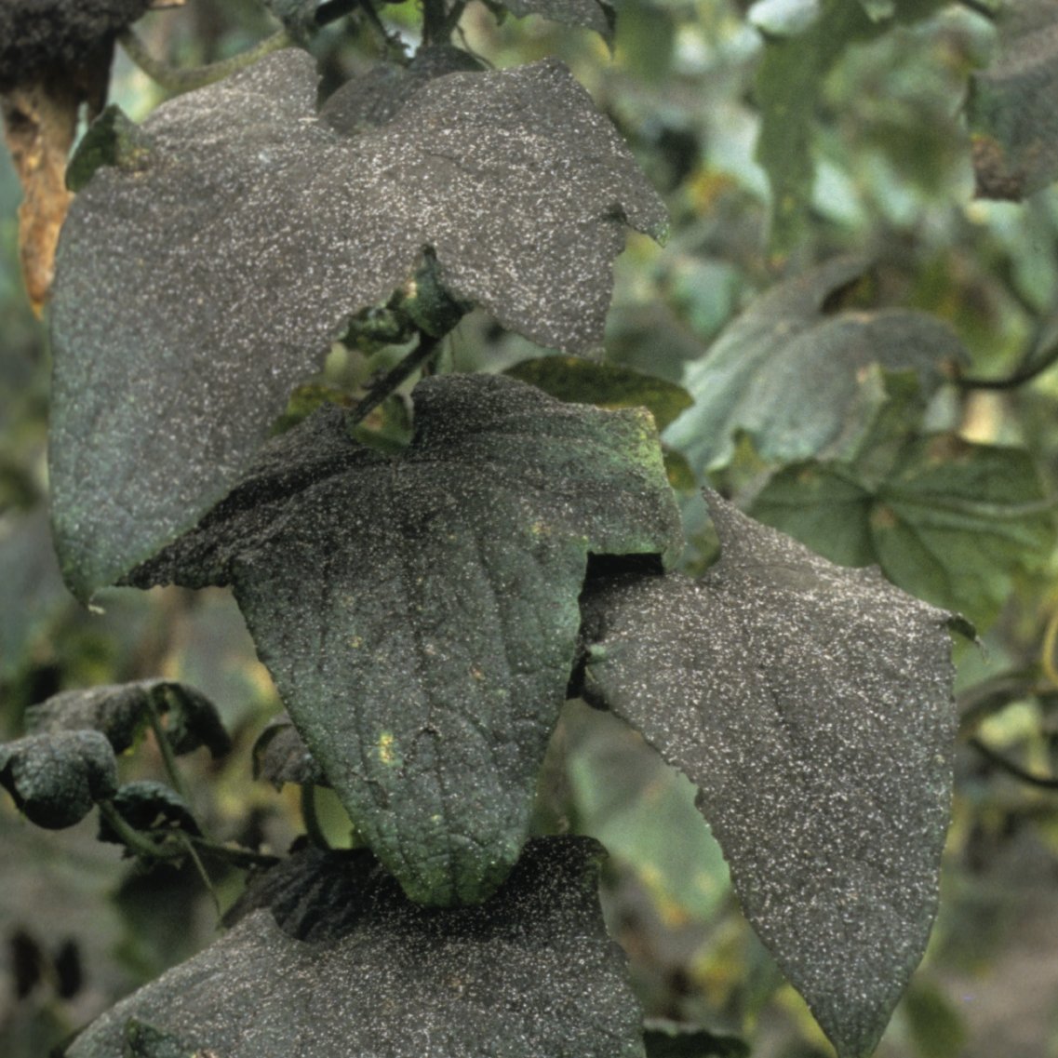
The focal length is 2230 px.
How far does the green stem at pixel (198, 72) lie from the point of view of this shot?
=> Close to 54.9 cm.
